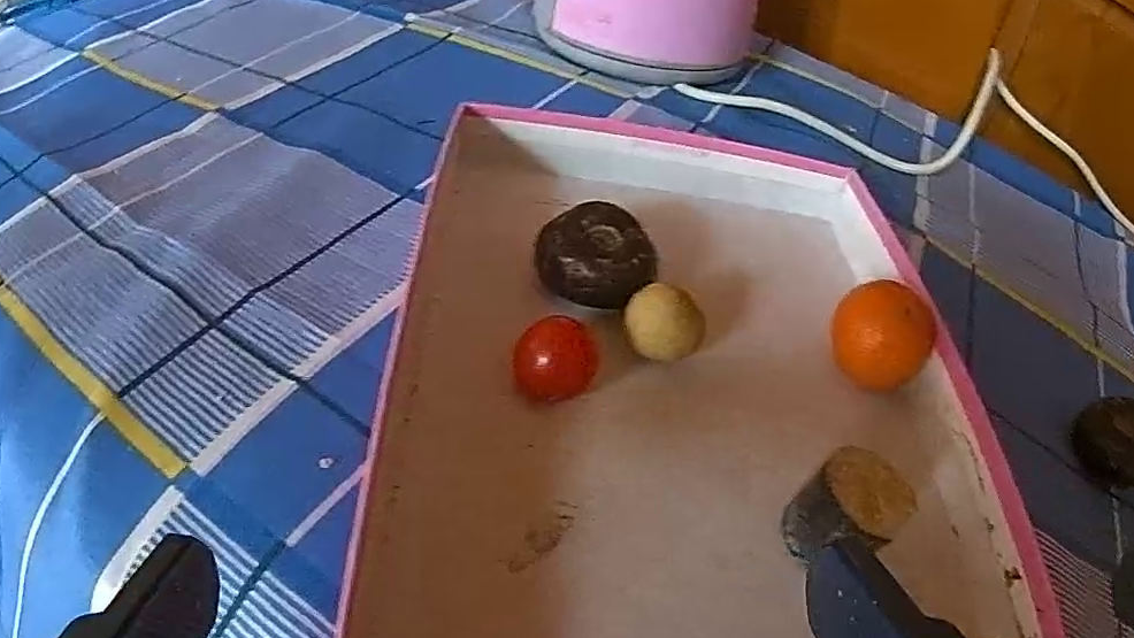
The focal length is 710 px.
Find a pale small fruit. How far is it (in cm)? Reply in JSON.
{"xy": [663, 321], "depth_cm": 22.2}
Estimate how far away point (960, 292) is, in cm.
30.3
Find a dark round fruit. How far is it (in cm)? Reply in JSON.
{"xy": [594, 252], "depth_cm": 24.1}
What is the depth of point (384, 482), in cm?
17.6
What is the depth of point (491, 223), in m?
0.280
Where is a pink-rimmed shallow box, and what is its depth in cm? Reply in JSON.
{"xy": [389, 405], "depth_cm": 18.0}
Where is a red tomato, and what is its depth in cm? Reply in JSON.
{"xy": [553, 359], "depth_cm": 20.7}
